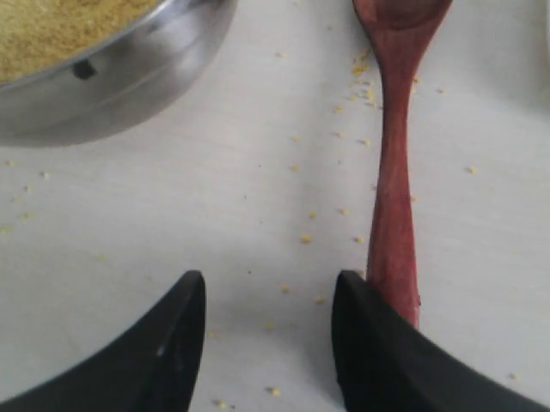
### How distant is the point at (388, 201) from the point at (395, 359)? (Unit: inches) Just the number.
2.9

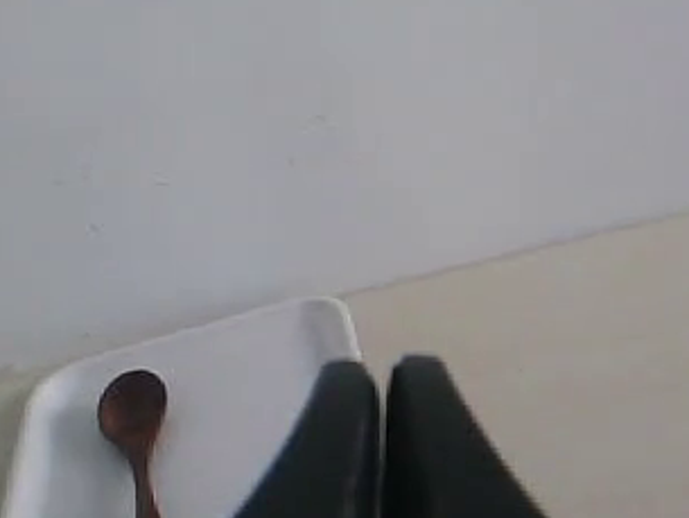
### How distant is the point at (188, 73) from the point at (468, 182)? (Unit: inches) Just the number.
7.2

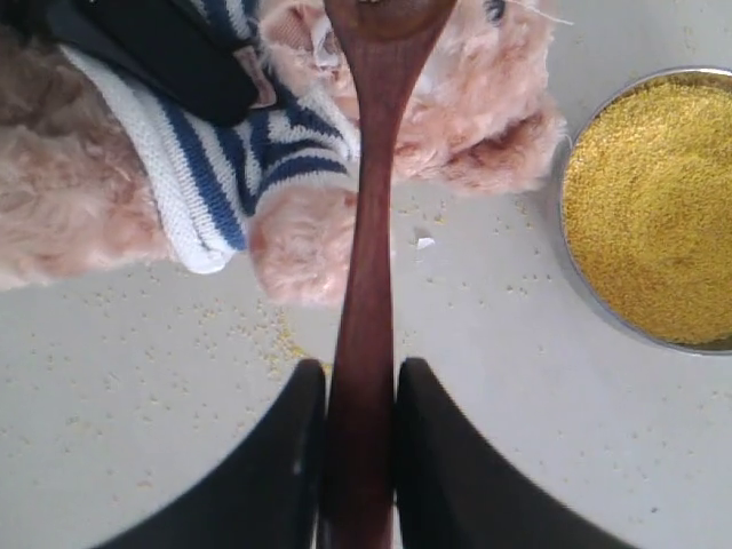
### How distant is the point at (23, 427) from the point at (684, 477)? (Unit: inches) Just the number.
14.7

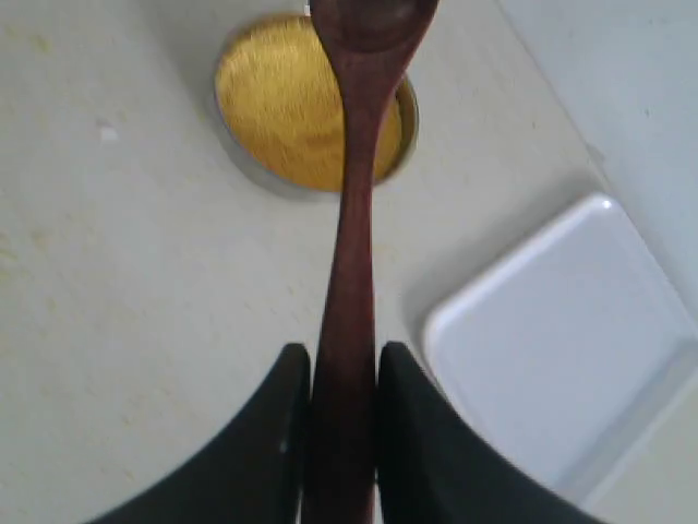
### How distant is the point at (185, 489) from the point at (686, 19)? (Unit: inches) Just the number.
19.3

